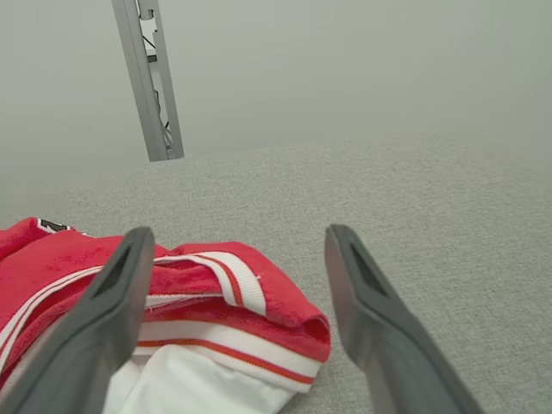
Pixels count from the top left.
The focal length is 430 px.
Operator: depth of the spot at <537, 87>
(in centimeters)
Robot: 81.3 cm
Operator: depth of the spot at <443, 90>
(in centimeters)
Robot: 78.8 cm
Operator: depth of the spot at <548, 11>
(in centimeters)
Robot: 73.5 cm
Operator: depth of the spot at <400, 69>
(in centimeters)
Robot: 75.3 cm
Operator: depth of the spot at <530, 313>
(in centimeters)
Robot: 27.0 cm
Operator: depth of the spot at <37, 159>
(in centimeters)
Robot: 71.7 cm
